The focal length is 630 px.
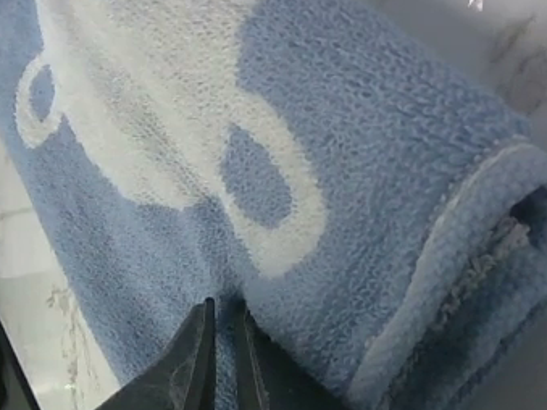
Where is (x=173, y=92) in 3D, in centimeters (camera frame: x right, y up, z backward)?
(-2.0, 2.2, -12.6)

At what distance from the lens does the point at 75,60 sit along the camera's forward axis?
185mm

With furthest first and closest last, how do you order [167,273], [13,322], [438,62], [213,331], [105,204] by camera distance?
[13,322] → [105,204] → [167,273] → [213,331] → [438,62]

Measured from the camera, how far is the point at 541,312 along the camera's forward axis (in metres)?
0.091

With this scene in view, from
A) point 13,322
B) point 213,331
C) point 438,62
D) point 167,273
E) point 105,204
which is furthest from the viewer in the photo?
point 13,322

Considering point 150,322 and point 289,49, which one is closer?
point 289,49

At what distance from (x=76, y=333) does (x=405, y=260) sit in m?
0.233

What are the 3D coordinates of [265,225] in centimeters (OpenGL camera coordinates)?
(-0.2, -0.4, -11.1)

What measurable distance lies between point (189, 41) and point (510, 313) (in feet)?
0.244

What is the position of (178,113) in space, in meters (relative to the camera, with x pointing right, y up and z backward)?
(-0.019, 0.018, -0.126)

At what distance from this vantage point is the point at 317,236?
3.98 inches

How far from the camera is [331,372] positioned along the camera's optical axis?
101 millimetres

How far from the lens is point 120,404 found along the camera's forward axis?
0.087 meters

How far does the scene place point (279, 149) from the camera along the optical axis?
106 millimetres

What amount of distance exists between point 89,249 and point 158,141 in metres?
0.052

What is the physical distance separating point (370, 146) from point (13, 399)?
41.5 centimetres

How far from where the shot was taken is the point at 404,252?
0.089m

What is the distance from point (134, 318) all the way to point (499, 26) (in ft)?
0.369

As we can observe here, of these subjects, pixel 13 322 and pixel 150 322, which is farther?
pixel 13 322

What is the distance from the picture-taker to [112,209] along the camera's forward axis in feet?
0.568

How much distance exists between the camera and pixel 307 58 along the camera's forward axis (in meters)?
0.101

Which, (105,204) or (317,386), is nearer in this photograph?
(317,386)

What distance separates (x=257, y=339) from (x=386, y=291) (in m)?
0.031
